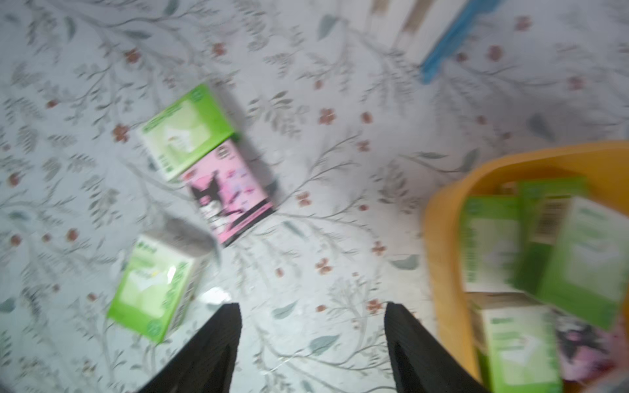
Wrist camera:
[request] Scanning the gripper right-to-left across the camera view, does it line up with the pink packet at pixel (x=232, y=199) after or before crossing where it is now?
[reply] after
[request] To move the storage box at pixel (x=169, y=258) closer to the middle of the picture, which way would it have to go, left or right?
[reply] right
